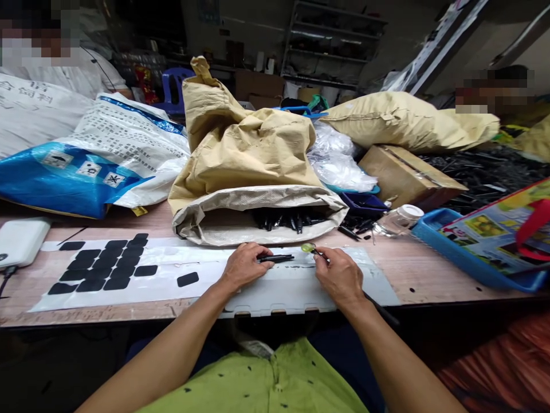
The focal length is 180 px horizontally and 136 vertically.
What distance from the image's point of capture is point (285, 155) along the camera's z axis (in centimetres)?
43.1

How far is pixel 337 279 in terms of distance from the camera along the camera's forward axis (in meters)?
0.318

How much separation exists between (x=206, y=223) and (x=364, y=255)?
0.429 metres

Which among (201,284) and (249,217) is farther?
(249,217)

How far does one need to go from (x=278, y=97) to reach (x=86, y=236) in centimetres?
351.2

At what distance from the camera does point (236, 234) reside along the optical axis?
0.449 m

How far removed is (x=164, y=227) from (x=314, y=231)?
398 millimetres

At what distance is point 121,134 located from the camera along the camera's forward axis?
1.671 ft

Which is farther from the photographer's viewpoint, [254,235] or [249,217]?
[249,217]

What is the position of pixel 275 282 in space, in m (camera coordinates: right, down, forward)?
(0.000, 0.214, 0.387)

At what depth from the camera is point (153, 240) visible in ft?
1.396

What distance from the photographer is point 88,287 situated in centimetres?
33.4

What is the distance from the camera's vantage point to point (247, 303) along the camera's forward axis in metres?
0.346

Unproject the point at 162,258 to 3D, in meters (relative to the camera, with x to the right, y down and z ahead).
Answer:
(-0.250, 0.153, 0.395)

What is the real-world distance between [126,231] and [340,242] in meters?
0.558

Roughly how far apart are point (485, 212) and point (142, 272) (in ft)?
2.625

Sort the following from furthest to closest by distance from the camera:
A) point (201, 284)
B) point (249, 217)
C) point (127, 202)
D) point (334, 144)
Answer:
point (334, 144), point (249, 217), point (127, 202), point (201, 284)

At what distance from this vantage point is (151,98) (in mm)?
2413

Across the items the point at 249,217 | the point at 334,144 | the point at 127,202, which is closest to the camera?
the point at 127,202

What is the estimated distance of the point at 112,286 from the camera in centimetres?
33.9

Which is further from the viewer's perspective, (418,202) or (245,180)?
(418,202)

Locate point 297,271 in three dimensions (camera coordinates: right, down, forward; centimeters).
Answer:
(5.0, 19.7, 41.6)

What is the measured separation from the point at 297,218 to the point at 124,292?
429 mm
